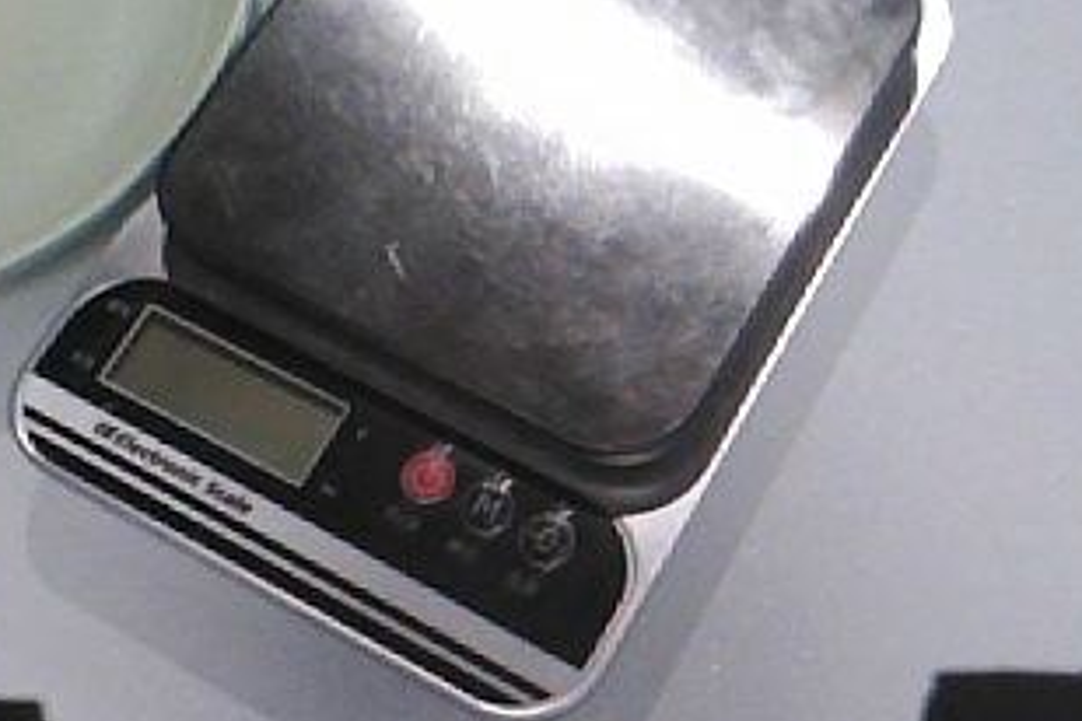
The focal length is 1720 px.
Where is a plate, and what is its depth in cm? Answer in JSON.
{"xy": [85, 15], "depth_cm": 44.9}
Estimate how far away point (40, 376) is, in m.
0.386
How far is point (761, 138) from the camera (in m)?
0.378
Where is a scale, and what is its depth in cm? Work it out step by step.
Pixel: (428, 348)
Endpoints: (221, 71), (764, 376)
Size in pixels = √((764 - 221)² + (376 - 71)²) = 623 px
True size ≈ 14.2 cm
Depth = focal length × true size / size in pixels = 1720 × 14.2 / 623 = 39.2 cm
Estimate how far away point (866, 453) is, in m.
0.385
